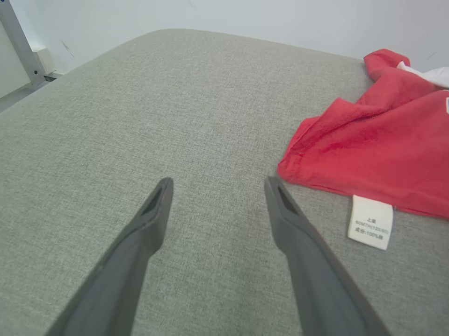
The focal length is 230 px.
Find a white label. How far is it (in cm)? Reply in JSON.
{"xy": [371, 225], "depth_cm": 15.4}
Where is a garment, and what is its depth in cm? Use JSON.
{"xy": [408, 148], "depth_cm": 17.9}
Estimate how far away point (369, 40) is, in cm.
51.3
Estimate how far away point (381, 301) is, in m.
0.13
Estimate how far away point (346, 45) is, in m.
0.53
